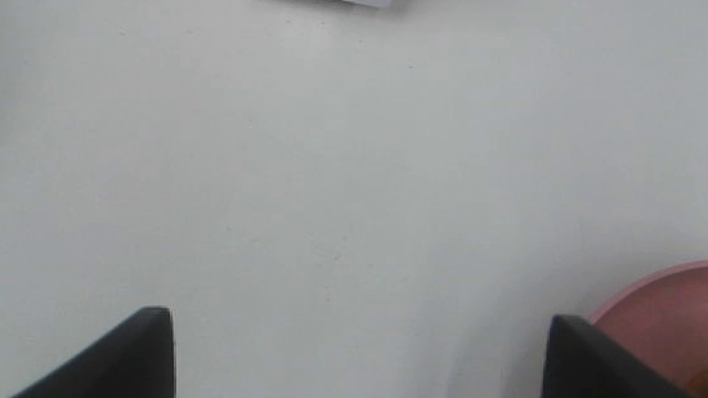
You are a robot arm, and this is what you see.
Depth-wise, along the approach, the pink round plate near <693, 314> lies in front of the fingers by sixteen centimetres.
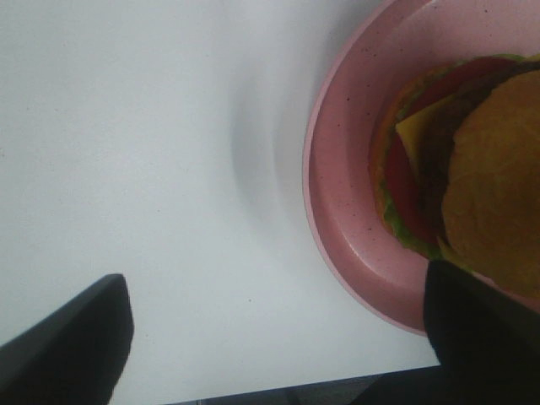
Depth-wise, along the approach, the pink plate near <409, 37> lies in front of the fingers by fourteen centimetres.
